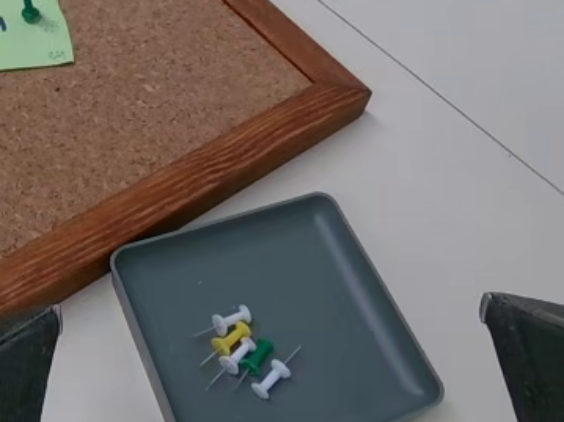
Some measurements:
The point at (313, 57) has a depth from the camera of 28.0 centimetres.
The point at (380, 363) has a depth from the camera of 21.0 centimetres.
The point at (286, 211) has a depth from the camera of 23.1 centimetres.
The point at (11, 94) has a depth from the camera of 23.4 centimetres.
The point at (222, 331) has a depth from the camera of 20.0 centimetres.
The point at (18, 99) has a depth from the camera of 23.3 centimetres.
